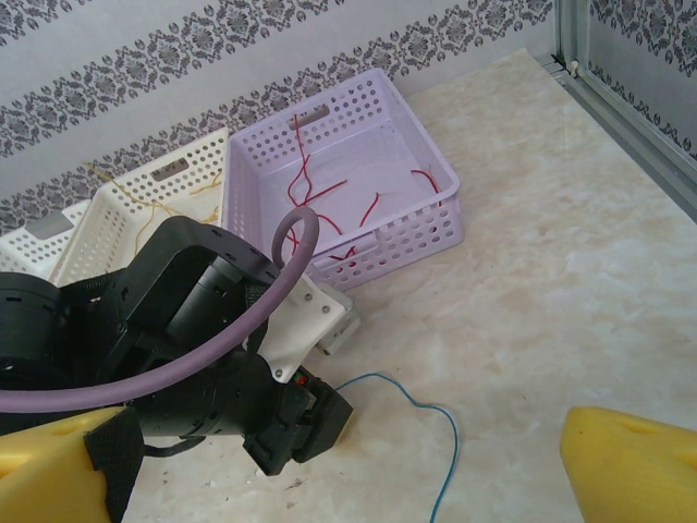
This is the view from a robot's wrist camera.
Is pixel (x=241, y=32) nearer the camera than pixel (x=388, y=301), or is it the reverse?
Pixel (x=388, y=301)
Going by depth from the camera, is pixel (x=99, y=401) the nearer one relative to pixel (x=138, y=227)? Answer yes or no.
Yes
What distance is pixel (x=625, y=444) from the camera at? In cm, please. A rough figure will do.
7 centimetres
Looking at this photo, is pixel (x=92, y=369) or pixel (x=416, y=495) farther from where the picture was taken?
Pixel (x=416, y=495)
